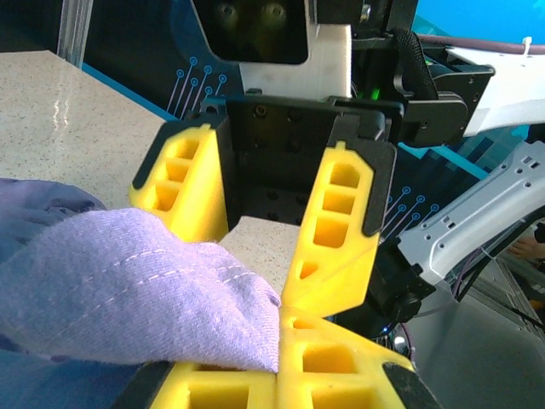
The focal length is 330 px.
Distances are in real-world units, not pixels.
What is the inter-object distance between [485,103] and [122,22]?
742 millimetres

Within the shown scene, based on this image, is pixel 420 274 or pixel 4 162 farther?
pixel 4 162

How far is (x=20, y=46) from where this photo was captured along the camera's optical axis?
651 millimetres

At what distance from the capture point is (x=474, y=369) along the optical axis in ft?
1.839

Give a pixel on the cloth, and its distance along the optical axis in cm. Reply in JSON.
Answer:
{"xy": [153, 281], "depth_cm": 6.0}

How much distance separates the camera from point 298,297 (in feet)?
0.320

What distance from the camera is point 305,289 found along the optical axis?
0.098 m

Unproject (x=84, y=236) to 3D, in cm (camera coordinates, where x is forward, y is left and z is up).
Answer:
(6.2, 3.5, -0.6)

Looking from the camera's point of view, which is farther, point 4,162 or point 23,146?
point 23,146

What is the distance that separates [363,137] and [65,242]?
0.103 m

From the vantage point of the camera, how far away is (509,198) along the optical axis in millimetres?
362

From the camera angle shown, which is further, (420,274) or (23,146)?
(23,146)

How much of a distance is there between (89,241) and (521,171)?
43.3 cm

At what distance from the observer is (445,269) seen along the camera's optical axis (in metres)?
0.395

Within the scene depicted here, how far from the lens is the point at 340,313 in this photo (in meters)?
0.469

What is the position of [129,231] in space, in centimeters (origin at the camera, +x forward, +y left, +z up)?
(6.5, 2.8, -0.5)

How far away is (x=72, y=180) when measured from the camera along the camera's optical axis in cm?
46.2
